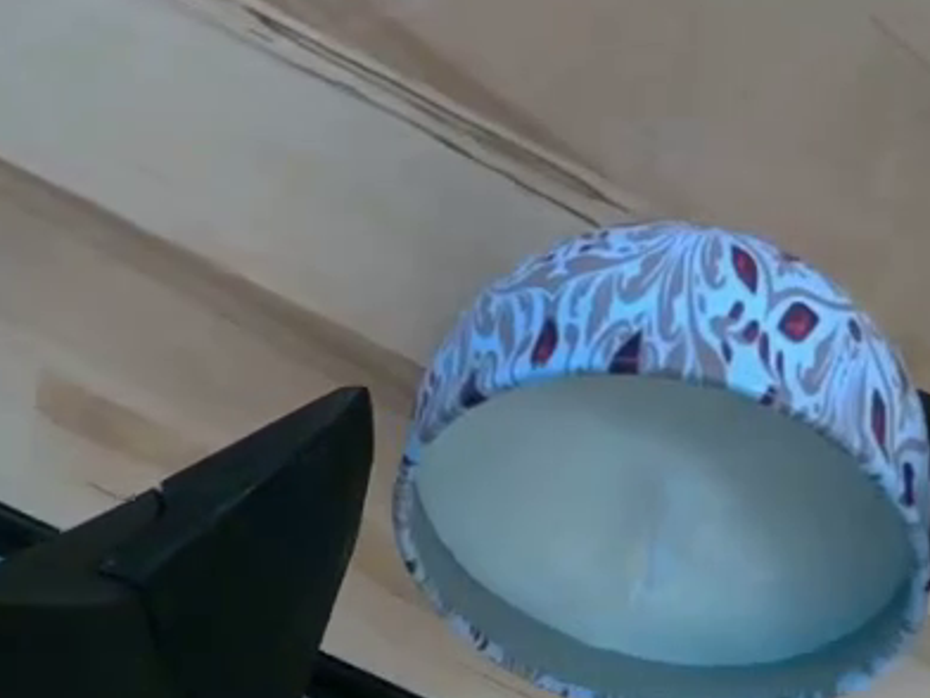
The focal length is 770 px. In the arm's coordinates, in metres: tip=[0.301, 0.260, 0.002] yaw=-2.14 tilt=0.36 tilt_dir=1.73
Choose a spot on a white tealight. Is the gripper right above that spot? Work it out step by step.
White tealight: at (651, 509)
Going straight down, the gripper lands at: (642, 417)
Offset right in the picture ≈ 0.004 m
Offset up in the picture ≈ 0.001 m
Picture right, in the arm's axes = (cos(yaw), sin(yaw)) = (cos(-2.14), sin(-2.14)) = (-0.539, -0.842)
Picture up, in the arm's axes = (-sin(yaw), cos(yaw)) = (0.842, -0.539)
Move = offset right · picture right + offset up · picture up = 0.004 · (-0.539, -0.842) + 0.001 · (0.842, -0.539) = (-0.001, -0.004) m
Target = tip + move = (0.301, 0.260) + (-0.001, -0.004) = (0.300, 0.256) m
Distance to move = √((-0.001)² + (-0.004)²) = 0.004 m
Lined up (within 0.02 m)? 0.004 < 0.02, so yes
